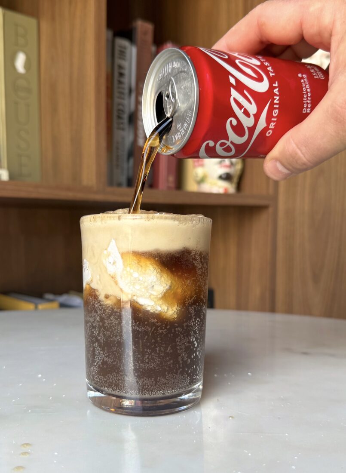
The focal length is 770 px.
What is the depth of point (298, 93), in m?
0.418
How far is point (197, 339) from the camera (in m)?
0.379
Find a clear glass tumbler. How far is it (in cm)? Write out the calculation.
Location: (144, 309)
Opposite edges: (144, 414), (145, 213)
Size in the image = sqrt((145 - 144)^2 + (414 - 213)^2) = 201 px
True size ≈ 9.6 cm
Depth = focal length * true size / size in the image = 770 * 9.6 / 201 = 36.8 cm
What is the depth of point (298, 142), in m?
0.410
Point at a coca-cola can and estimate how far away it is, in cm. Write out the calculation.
Location: (227, 100)
Opposite edges: (142, 104), (323, 94)
Size in the image = sqrt((323 - 142)^2 + (104 - 94)^2) = 181 px
True size ≈ 9.6 cm
Depth = focal length * true size / size in the image = 770 * 9.6 / 181 = 40.8 cm
